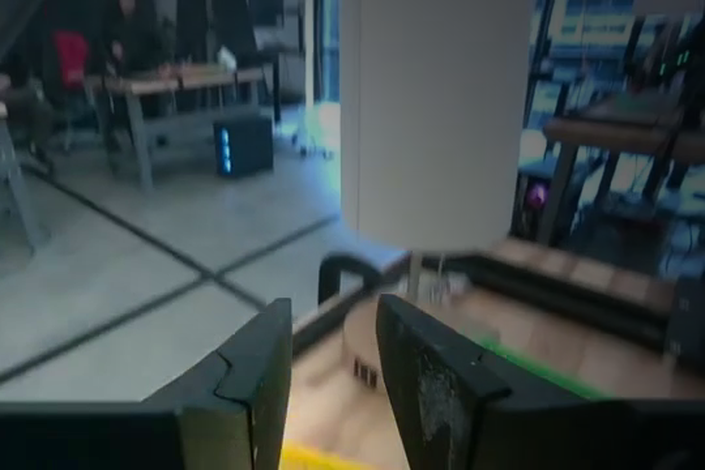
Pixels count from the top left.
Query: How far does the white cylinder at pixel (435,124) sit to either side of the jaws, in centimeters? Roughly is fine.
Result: right 9 centimetres
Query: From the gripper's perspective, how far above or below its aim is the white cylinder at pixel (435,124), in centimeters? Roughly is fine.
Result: up 3 centimetres
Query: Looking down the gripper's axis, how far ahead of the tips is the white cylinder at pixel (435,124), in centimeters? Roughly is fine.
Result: 22 centimetres
